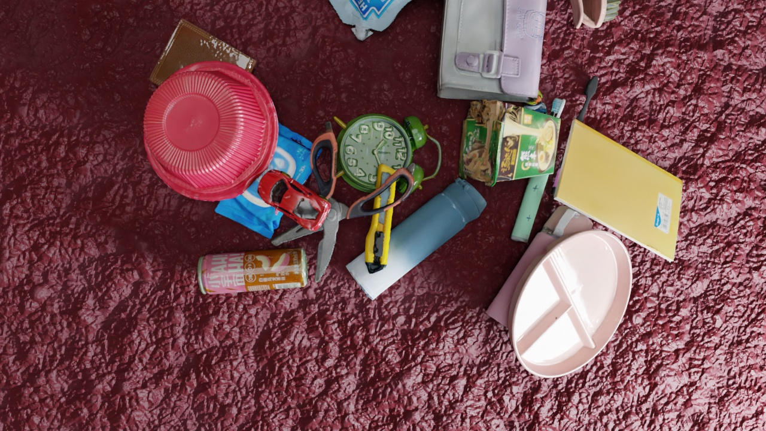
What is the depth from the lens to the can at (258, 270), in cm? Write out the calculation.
Opposite edges: (197, 275), (306, 266)
True size across the line of sight ≈ 15.6 cm
Size in the image = sqrt((306 - 197)^2 + (275 - 266)^2) = 109 px
Focal length ≈ 550 px
Distance from the camera = focal length * true size / size in the image = 550 * 15.6 / 109 = 78.7 cm
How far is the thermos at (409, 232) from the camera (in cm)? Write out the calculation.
Opposite edges: (358, 284), (476, 190)
True size across the line of sight ≈ 21.9 cm
Size in the image = sqrt((476 - 358)^2 + (284 - 190)^2) = 151 px
Distance from the camera = focal length * true size / size in the image = 550 * 21.9 / 151 = 79.8 cm
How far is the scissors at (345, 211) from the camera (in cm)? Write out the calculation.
Opposite edges: (315, 279), (415, 182)
True size across the line of sight ≈ 19.0 cm
Size in the image = sqrt((415 - 315)^2 + (279 - 182)^2) = 139 px
Distance from the camera = focal length * true size / size in the image = 550 * 19.0 / 139 = 75.2 cm
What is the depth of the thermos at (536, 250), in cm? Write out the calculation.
Opposite edges: (579, 212), (489, 317)
True size across the line of sight ≈ 20.0 cm
Size in the image = sqrt((579 - 489)^2 + (317 - 212)^2) = 138 px
Distance from the camera = focal length * true size / size in the image = 550 * 20.0 / 138 = 79.7 cm
